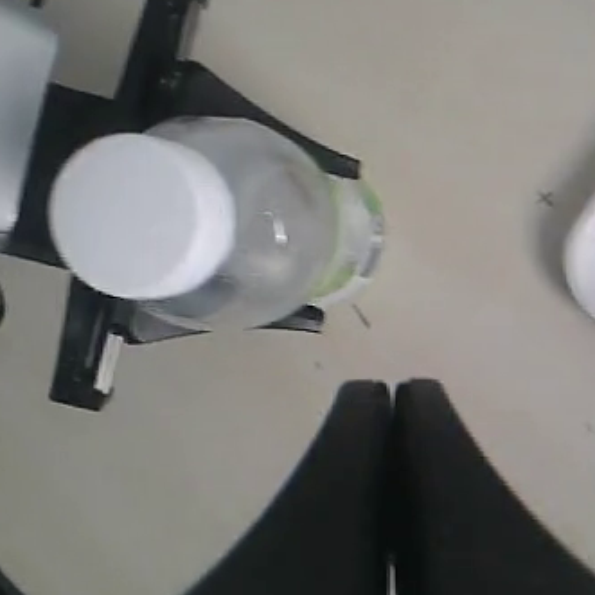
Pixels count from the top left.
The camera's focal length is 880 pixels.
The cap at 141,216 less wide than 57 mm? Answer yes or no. yes
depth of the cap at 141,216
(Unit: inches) I'd estimate 8.3 in.
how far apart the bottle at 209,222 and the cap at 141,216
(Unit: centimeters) About 1.6 cm.
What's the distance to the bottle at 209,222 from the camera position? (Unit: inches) Looks like 8.4 in.
